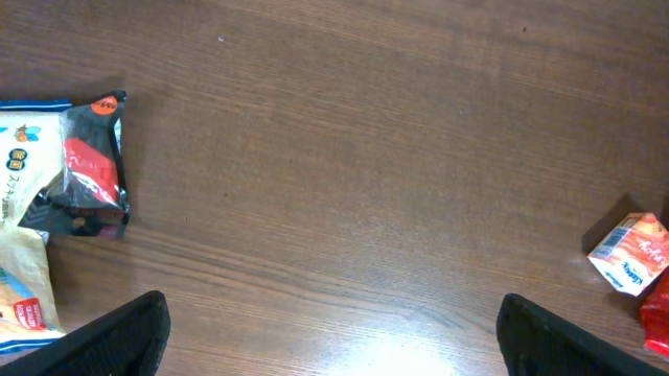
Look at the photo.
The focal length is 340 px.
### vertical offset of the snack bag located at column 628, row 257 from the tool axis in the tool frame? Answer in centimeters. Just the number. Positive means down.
14.6

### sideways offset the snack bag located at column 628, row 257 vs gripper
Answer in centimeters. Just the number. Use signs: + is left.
-31.6

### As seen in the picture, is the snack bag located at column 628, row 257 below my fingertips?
no

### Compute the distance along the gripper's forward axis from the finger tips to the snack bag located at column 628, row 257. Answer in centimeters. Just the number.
22.7

